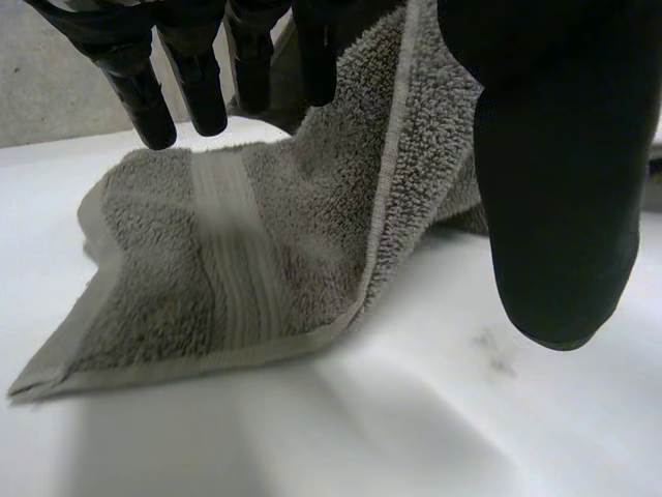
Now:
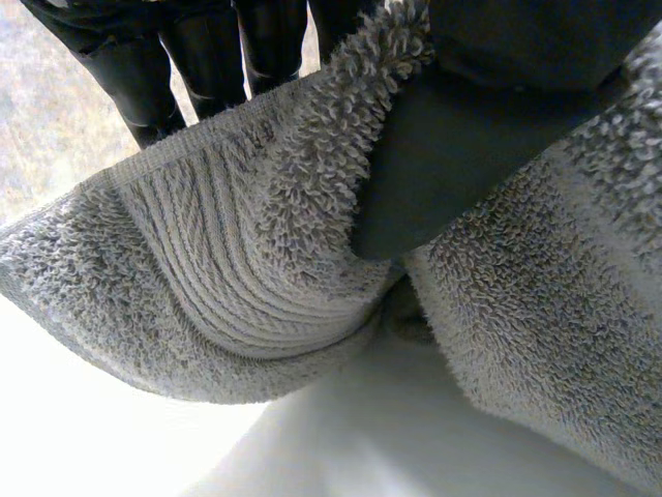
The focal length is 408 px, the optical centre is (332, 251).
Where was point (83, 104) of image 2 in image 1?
out of view
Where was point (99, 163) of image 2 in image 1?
out of view
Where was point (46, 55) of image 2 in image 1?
out of view
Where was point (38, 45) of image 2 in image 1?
out of view
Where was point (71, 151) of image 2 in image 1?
out of view
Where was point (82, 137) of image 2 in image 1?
out of view
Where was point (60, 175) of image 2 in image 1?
out of view
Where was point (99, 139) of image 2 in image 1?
out of view
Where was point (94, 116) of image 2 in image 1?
out of view
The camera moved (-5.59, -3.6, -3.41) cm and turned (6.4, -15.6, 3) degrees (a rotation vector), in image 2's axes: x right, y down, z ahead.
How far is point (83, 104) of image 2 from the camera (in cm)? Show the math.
Same point in image 1: out of view, so can't triangulate
Depth by eye ≈ 63.2 cm
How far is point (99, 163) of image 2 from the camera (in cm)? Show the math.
Same point in image 1: out of view, so can't triangulate
Depth by eye ≈ 66.2 cm
